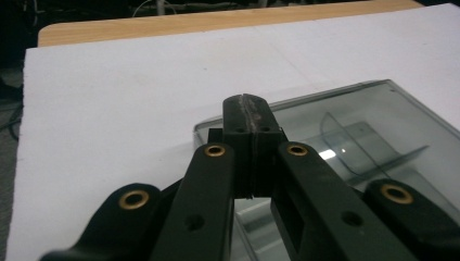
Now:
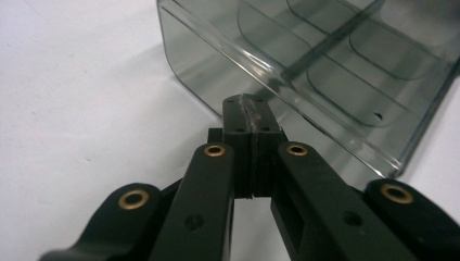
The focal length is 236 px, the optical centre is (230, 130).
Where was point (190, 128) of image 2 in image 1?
out of view
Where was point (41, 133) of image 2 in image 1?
hidden
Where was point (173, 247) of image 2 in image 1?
on the gripper
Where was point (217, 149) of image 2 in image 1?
on the gripper
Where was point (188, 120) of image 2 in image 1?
out of view
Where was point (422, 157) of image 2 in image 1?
out of view
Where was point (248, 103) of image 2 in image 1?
on the gripper
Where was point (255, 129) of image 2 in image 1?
on the gripper
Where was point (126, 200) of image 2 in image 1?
on the gripper
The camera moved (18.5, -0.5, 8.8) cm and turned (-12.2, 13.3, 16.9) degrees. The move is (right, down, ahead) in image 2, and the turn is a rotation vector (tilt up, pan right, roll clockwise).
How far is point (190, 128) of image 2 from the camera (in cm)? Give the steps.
In image 1: out of view, so can't triangulate
Estimated depth ~ 13.2 cm
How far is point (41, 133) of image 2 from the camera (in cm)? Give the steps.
In image 1: hidden, so can't triangulate
Estimated depth ~ 11.9 cm
